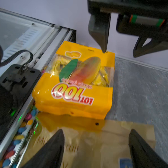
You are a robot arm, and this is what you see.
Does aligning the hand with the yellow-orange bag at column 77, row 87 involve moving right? No
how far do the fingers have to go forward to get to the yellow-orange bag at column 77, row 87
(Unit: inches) 3.2 inches
